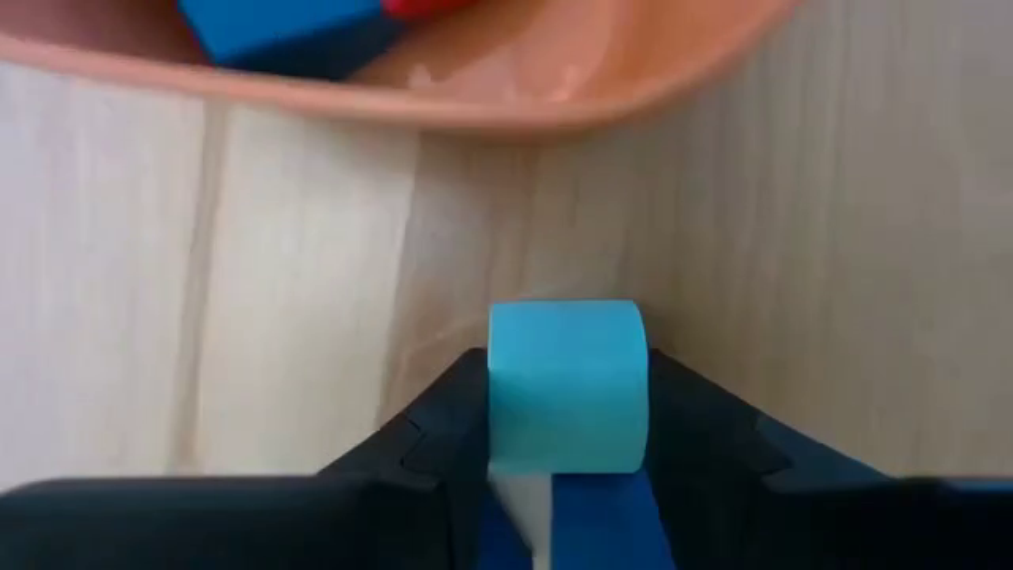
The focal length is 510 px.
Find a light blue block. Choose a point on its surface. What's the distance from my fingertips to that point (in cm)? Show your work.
Where the fingertips would meet: pixel (558, 380), depth ~ 11.0 cm
Light blue block: pixel (567, 345), depth ~ 9.6 cm
Forward = object depth - fingertip depth = 9.6 - 11.0 = -1.4 cm
Right of the fingertips ~ 0.1 cm
Down from the fingertips ~ -0.9 cm
Straight-line distance = sqrt(forward**2 + right**2 + down**2) = sqrt((-1.4)**2 + 0.1**2 + (-0.9)**2) = 1.7 cm
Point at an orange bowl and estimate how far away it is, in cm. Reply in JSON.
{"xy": [526, 65], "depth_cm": 10.6}
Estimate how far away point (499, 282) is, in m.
0.113
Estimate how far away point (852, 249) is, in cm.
11.1
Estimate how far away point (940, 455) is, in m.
0.115
